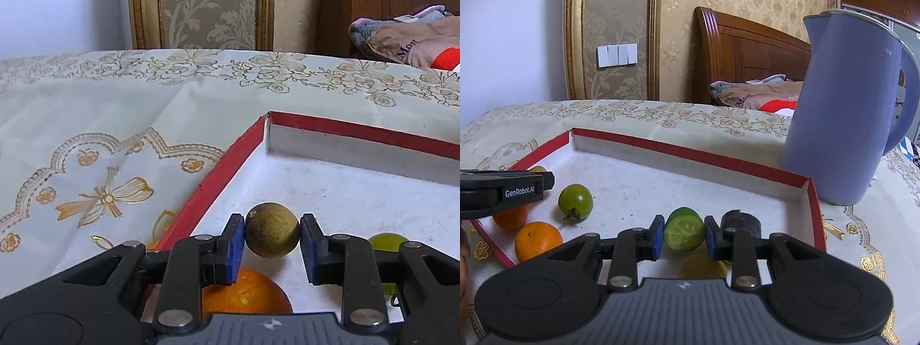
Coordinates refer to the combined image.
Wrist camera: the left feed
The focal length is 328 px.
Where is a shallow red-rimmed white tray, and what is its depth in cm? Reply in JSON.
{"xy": [441, 150], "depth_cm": 22.3}
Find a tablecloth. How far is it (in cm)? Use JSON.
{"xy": [57, 159], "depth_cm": 24.2}
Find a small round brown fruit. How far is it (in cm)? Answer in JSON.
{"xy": [273, 236], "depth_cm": 13.9}
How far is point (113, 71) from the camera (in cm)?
40.7
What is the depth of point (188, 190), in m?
0.224
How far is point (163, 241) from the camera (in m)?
0.144
